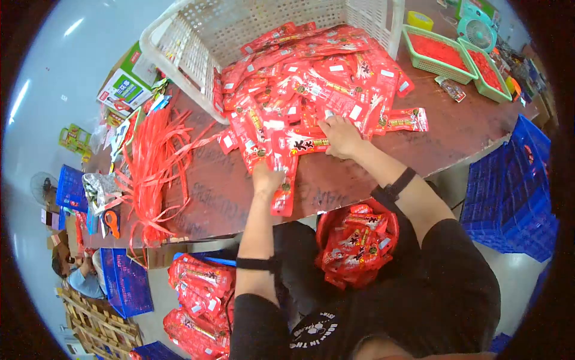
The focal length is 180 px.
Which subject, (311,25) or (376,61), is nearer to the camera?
(376,61)

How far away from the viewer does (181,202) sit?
0.553 metres

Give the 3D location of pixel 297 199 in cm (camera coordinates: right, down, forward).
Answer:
(3.7, 6.8, 46.0)

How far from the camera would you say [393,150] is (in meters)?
0.420

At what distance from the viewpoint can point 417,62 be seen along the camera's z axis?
42.2 cm

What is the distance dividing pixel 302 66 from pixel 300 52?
0.167ft

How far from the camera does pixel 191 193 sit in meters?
0.553

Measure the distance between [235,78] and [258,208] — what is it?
455 mm

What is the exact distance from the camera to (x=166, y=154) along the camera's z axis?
0.641 meters

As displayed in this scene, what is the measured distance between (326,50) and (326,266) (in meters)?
0.622

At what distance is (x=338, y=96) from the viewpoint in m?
0.460

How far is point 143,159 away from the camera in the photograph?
0.629m

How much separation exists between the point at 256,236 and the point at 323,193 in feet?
0.663

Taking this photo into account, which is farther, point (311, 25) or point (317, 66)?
point (311, 25)

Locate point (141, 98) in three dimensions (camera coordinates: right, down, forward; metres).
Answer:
(-0.970, -0.511, 0.909)

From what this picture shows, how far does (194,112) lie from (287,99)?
1.383ft

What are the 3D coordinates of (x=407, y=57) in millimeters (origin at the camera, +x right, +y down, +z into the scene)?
(480, -444, 479)

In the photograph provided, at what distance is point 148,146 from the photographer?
64.5 centimetres

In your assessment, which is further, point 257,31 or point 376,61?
point 257,31

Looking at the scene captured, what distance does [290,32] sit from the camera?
21.77 inches

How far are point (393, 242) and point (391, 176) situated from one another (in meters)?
0.243
